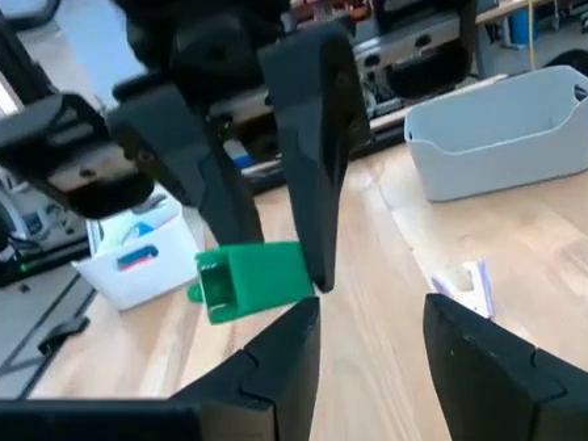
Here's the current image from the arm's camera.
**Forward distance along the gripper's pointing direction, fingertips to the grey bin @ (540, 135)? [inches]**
Roughly 13.2 in

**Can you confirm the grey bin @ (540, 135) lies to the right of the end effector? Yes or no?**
Yes

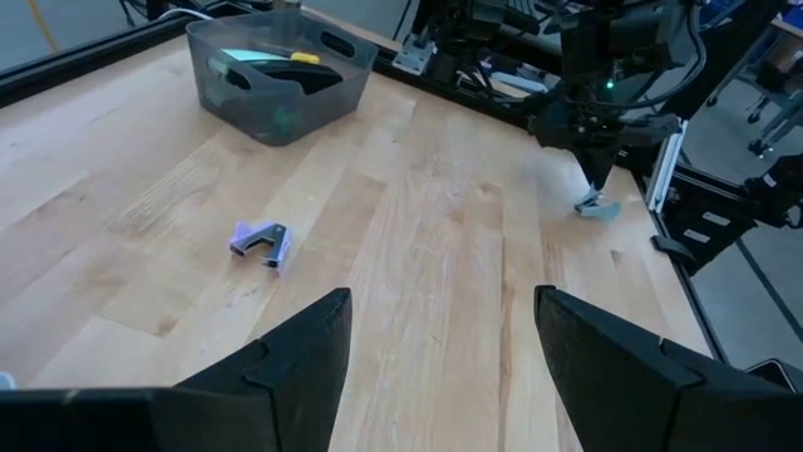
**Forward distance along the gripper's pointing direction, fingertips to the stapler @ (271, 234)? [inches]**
Roughly 8.5 in

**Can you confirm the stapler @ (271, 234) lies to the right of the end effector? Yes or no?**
No

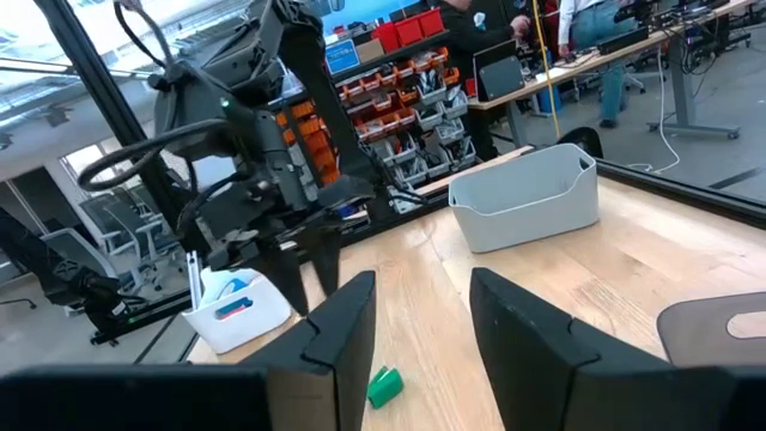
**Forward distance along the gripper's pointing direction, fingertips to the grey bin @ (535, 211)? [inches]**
Roughly 15.0 in

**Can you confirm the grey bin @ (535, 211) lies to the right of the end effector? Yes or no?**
Yes

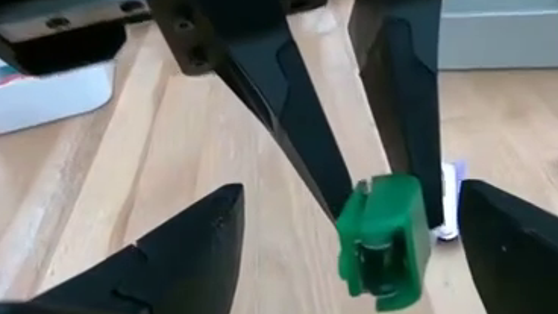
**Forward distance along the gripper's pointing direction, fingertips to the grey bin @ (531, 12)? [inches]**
Roughly 12.1 in

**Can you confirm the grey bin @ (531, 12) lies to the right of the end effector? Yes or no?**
Yes

